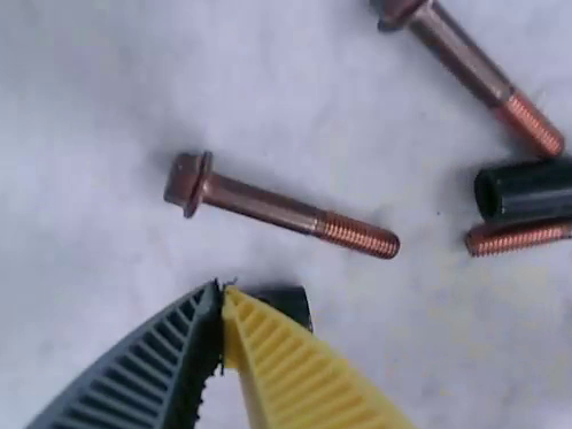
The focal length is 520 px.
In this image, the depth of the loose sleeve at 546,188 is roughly 16.5 centimeters.
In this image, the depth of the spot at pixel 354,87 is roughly 16.2 centimeters.
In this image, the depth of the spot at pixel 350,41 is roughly 15.9 centimeters.
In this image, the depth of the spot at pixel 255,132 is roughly 16.5 centimeters.
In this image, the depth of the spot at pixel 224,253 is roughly 17.4 centimeters.
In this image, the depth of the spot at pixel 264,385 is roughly 9.9 centimeters.
